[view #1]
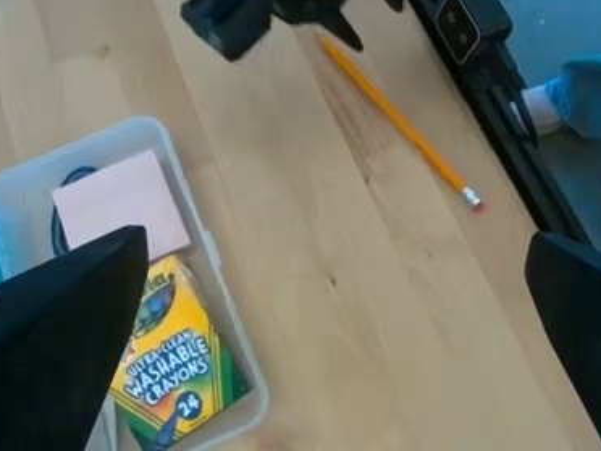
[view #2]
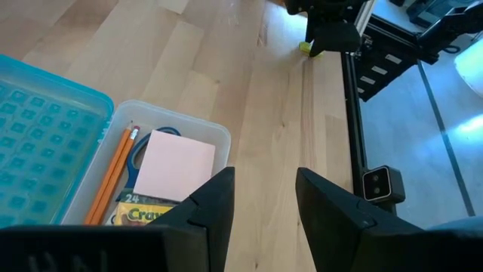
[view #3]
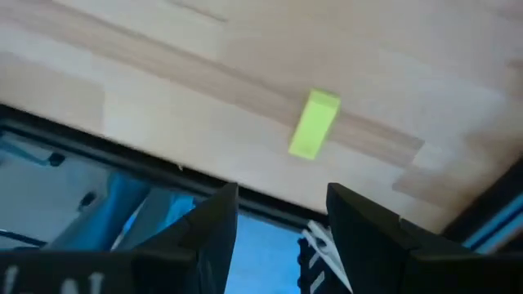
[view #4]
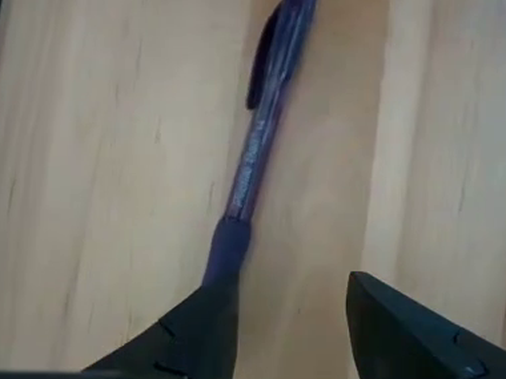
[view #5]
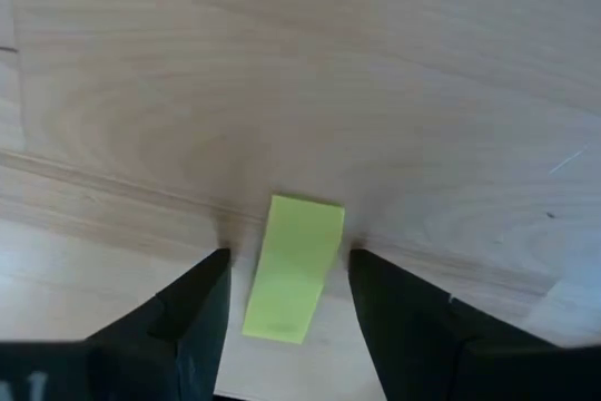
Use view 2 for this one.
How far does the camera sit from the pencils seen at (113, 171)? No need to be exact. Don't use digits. twenty-six centimetres
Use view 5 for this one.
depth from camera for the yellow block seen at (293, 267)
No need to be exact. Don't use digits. ten centimetres
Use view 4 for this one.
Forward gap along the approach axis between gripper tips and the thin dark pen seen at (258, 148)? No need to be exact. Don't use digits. three centimetres
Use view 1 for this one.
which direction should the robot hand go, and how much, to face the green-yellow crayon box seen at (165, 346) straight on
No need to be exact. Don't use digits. nine centimetres left, sixteen centimetres down
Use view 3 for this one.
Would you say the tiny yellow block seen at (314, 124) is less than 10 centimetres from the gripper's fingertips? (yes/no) yes
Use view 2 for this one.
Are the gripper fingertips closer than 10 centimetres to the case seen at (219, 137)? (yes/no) no
